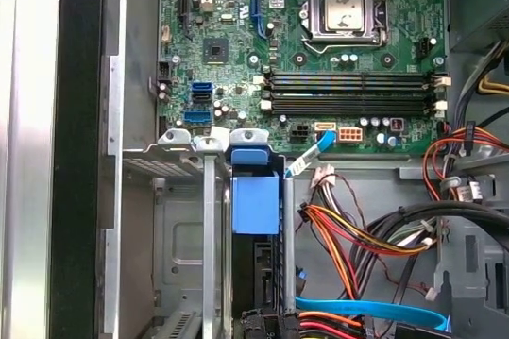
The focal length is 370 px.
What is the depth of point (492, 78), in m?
0.329
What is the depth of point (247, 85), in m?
0.319
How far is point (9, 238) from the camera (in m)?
0.331
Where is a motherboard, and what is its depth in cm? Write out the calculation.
Pixel: (298, 47)
Edges: (160, 55), (444, 55)
Size in pixels = 444 - 160 = 284 px
Physical size: about 24.7 cm
Depth = focal length * physical size / size in pixels = 370 * 24.7 / 284 = 32.2 cm
